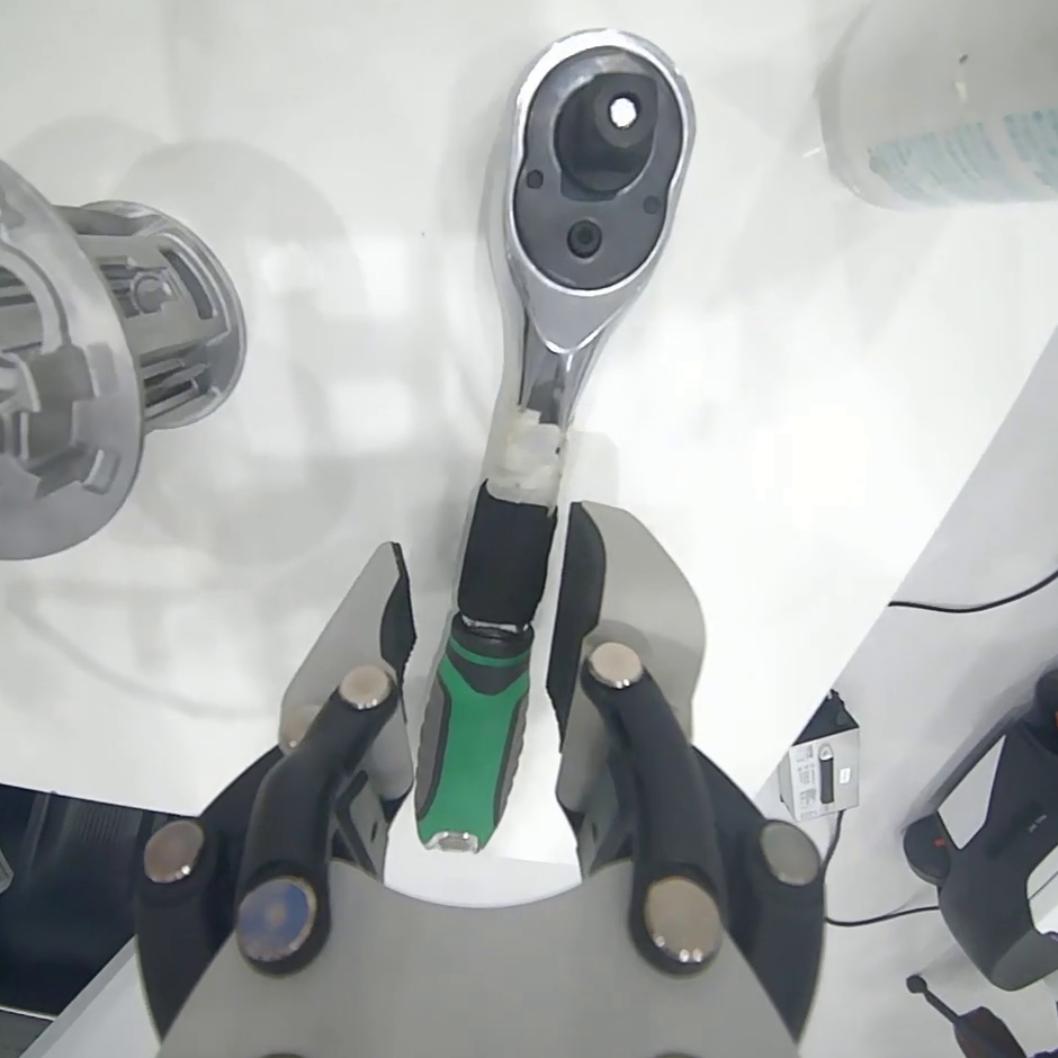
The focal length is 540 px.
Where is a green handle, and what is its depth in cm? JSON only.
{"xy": [474, 719], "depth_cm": 14.4}
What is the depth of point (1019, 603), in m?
0.859
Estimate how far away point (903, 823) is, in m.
1.096
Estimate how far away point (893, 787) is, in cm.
104.6
